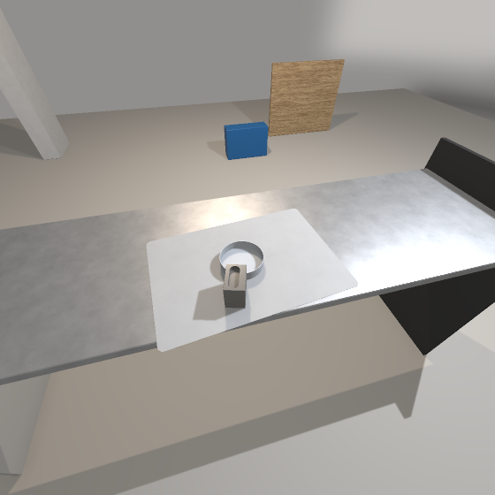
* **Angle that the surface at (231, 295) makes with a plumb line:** 0°
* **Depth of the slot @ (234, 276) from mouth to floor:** 1.1 centimeters
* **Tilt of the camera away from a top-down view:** 45°
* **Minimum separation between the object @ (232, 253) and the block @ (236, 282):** 0.7 centimeters
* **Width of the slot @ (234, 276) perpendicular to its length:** 2.5 centimeters
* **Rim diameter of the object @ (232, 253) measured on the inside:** 12.1 centimeters
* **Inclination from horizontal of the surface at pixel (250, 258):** 0°
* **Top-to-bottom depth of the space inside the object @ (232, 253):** 2.5 centimeters
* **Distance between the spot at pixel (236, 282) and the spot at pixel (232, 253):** 16.2 centimeters
